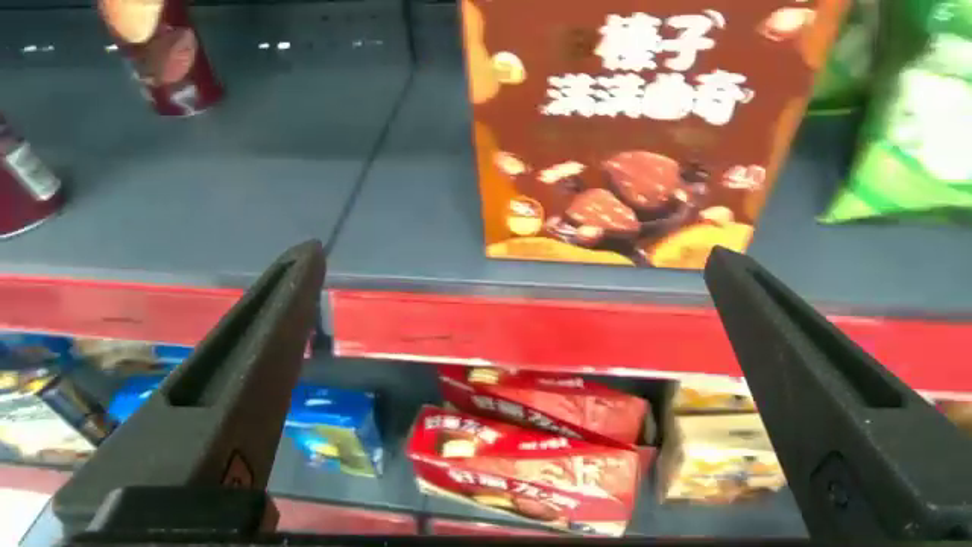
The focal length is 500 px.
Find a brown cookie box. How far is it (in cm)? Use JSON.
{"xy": [676, 154], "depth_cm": 23.4}
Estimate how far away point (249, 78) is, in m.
0.490
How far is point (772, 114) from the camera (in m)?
0.212
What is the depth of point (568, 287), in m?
0.281
